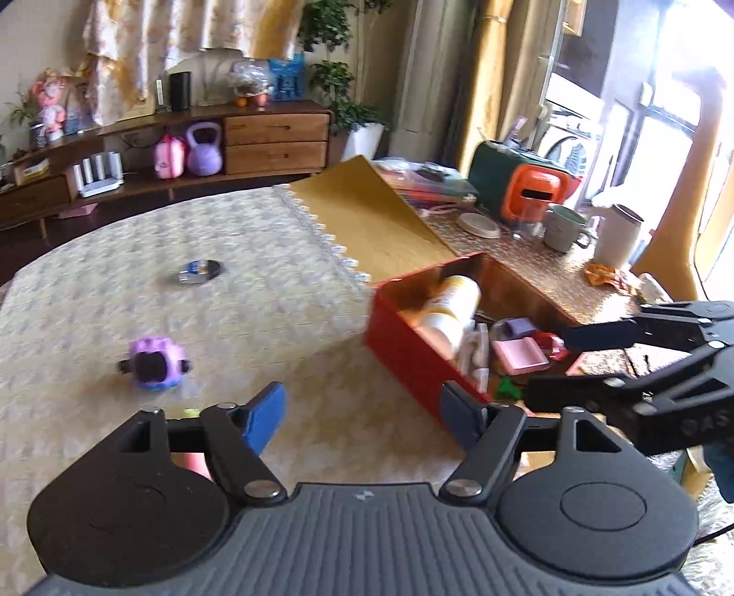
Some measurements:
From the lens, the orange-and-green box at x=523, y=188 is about 0.581m away.
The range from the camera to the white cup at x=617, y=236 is 0.525m.
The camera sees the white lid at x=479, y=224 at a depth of 0.603m.
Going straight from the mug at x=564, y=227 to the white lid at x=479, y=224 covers 0.172m.
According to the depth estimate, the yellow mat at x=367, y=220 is 0.561m from the camera.
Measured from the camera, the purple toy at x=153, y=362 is 0.241m away.
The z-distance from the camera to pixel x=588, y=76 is 1.445m.
